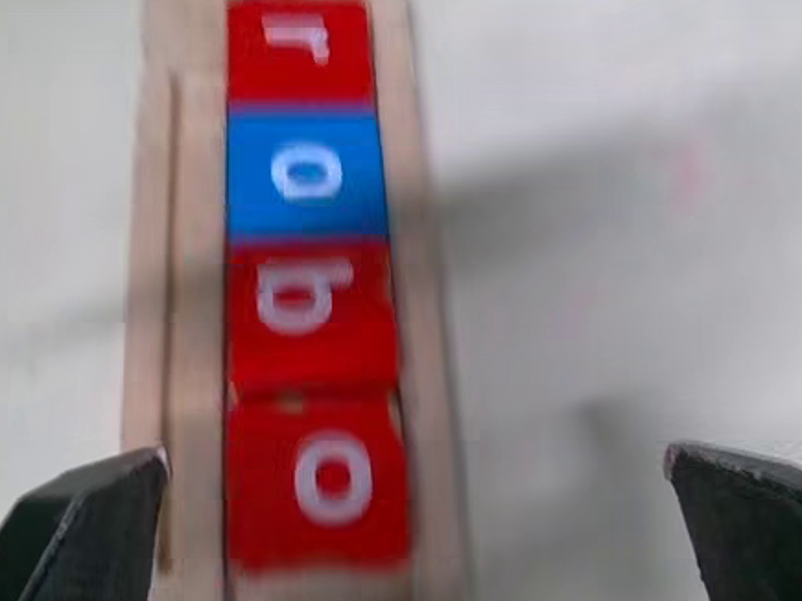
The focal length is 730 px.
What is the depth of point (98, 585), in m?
0.076
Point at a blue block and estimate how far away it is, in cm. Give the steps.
Location: (306, 179)
Opposite edges: (228, 175), (383, 171)
Size in the image = √((383 - 228)² + (175 - 171)²) = 155 px
Actual size ≈ 3.0 cm
Depth = focal length · actual size / size in the image = 730 · 3.0 / 155 = 14.1 cm
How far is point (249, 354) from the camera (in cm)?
12.9
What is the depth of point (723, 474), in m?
0.088
